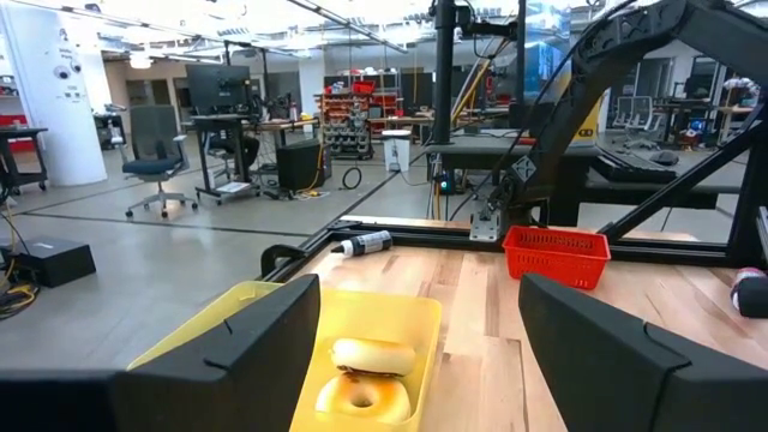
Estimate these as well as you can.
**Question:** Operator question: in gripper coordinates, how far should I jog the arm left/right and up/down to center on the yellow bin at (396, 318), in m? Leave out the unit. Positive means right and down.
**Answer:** (-0.001, 0.207)

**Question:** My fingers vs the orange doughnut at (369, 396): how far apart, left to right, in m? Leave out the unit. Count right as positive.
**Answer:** -0.027

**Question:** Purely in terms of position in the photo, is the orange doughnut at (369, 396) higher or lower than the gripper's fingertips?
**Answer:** lower

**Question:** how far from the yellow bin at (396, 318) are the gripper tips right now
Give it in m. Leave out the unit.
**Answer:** 0.356

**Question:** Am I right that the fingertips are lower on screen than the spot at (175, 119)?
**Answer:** yes

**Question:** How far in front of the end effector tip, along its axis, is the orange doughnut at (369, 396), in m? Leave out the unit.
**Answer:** 0.173

